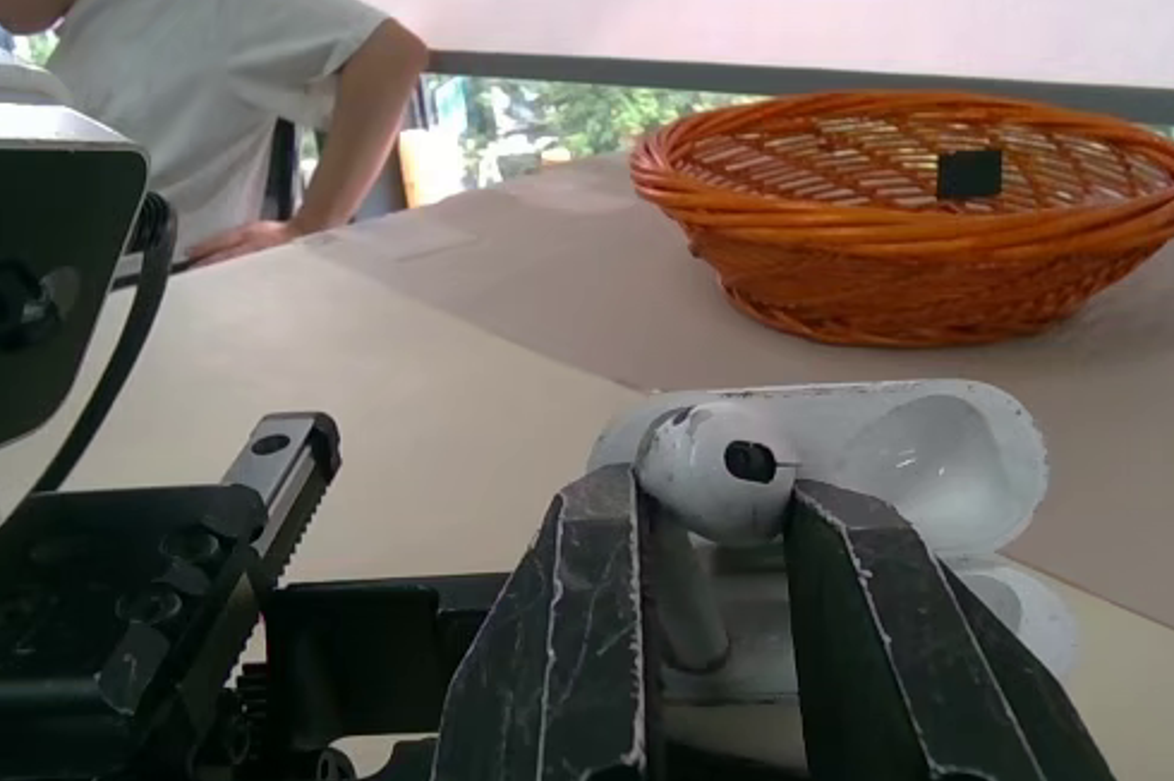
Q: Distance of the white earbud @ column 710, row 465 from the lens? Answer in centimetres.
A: It's roughly 9.6 centimetres from the lens.
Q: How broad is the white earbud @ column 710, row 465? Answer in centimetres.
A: That'd be about 1.7 centimetres.
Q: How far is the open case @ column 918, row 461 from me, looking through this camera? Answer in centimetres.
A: Close to 10.8 centimetres.
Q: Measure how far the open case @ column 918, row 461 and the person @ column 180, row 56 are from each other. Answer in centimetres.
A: 121.0 centimetres or so.
